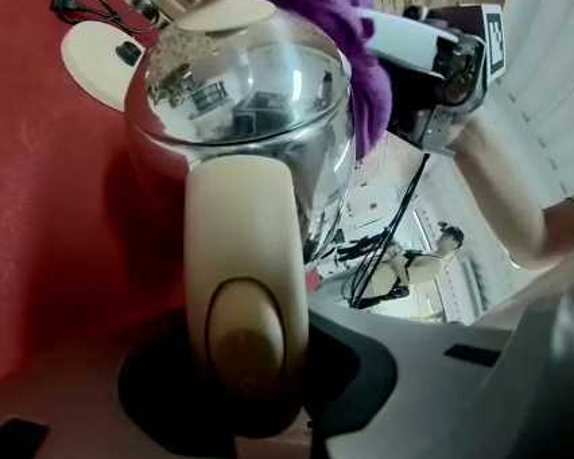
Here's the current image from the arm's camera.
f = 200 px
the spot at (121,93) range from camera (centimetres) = 14.3
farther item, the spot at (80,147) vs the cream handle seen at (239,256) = spot at (80,147)
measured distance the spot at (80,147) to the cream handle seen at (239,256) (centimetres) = 17.6
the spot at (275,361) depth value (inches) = 2.9
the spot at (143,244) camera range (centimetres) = 15.0
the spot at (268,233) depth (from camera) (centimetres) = 7.6
